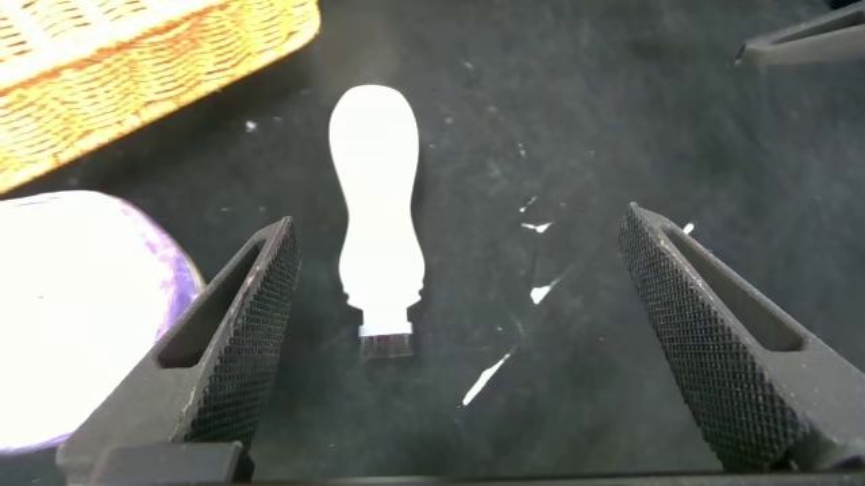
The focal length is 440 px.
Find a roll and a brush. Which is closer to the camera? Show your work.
Roll: pixel (81, 311), depth ≈ 10.6 cm
Brush: pixel (376, 203), depth ≈ 23.1 cm
Depths: 10.6 < 23.1
Answer: roll
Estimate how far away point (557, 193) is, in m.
0.29
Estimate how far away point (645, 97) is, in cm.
35.1
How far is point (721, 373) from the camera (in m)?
0.08
